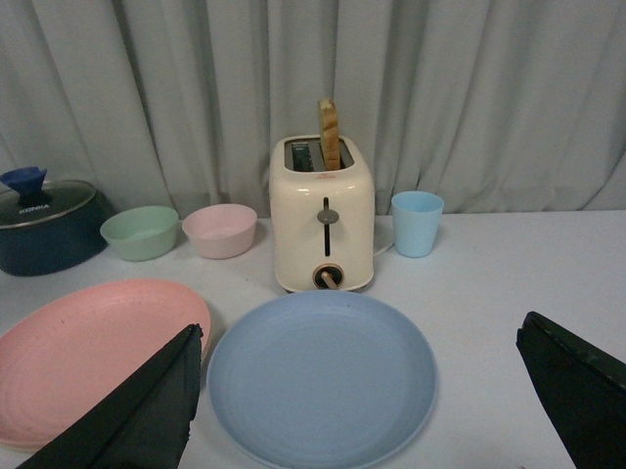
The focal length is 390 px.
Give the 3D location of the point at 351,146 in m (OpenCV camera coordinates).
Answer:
(0.054, -0.133, 0.555)

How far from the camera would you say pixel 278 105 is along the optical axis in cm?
59.1

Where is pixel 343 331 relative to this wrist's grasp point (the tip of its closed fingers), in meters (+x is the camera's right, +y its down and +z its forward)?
(0.028, 0.086, 0.358)

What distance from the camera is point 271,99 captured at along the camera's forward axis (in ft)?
1.92

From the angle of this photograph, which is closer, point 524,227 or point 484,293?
point 484,293

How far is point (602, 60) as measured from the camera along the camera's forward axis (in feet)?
1.83

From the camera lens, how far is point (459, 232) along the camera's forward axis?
0.66 meters

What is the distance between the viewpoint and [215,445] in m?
0.35

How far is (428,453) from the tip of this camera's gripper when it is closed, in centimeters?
29.9

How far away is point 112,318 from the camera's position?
48.7 centimetres

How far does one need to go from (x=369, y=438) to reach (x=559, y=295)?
34.2 cm

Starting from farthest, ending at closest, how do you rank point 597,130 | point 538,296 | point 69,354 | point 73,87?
point 597,130 → point 73,87 → point 538,296 → point 69,354

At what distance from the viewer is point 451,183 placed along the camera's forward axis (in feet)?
2.21

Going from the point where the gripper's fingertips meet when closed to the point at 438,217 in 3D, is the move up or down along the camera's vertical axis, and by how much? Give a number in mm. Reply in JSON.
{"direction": "up", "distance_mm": 54}

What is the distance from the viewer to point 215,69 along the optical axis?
1.821ft

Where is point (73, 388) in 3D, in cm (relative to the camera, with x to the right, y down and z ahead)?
(-24.6, 15.3, 39.6)

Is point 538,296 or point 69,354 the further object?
point 538,296

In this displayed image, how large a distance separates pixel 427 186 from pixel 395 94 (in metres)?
0.17

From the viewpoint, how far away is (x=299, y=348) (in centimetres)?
43.7

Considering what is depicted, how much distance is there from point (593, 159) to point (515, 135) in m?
0.15

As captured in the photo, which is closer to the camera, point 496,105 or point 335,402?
point 335,402

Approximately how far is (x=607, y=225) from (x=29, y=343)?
874 mm

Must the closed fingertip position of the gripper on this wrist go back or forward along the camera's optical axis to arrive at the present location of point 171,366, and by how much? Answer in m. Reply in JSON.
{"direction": "back", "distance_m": 0.022}

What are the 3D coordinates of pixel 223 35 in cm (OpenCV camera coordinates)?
(-12.4, -28.0, 53.0)

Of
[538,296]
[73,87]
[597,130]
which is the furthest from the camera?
[597,130]

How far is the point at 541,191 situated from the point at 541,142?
0.10 meters

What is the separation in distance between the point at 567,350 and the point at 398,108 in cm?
57.7
